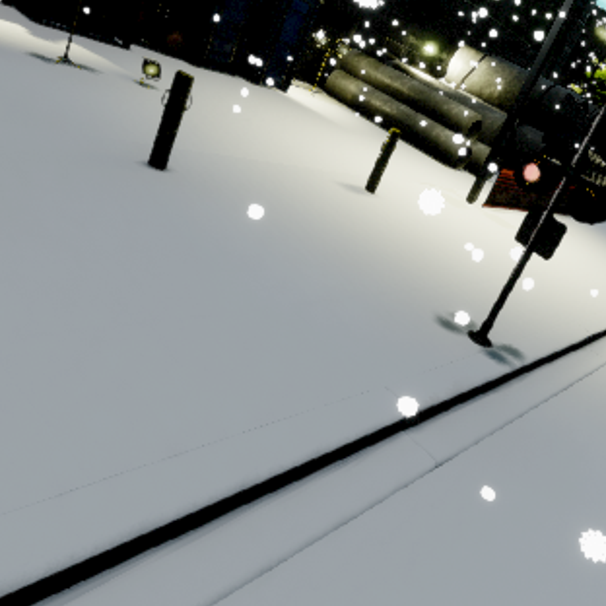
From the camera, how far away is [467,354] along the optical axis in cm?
640

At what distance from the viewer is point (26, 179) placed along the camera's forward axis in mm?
6244

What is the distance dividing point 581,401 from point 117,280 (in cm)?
533

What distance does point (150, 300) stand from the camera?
202 inches

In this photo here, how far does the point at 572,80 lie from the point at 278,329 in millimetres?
56363

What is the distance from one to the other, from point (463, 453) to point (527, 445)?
933 mm

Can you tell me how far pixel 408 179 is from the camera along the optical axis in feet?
46.5

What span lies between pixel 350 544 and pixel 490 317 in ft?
11.8

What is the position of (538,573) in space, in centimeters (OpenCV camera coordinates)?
(168, 192, 423)

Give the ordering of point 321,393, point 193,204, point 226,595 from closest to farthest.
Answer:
1. point 226,595
2. point 321,393
3. point 193,204

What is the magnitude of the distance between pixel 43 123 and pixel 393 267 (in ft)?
15.1

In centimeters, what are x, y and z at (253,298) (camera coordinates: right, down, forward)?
(-40, -5, 577)

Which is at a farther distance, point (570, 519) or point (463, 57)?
point (463, 57)

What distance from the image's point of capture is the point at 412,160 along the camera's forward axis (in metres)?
16.7

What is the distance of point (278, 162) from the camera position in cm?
1095

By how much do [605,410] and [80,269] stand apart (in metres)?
5.92

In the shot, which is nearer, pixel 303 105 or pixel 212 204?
pixel 212 204

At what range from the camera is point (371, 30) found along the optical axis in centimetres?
2135

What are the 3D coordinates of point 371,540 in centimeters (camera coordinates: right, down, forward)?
(47, 152, 403)

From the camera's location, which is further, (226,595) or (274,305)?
(274,305)

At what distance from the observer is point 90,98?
391 inches

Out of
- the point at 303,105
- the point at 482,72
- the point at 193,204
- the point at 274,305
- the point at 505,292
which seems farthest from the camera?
the point at 482,72

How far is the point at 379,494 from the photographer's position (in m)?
4.31
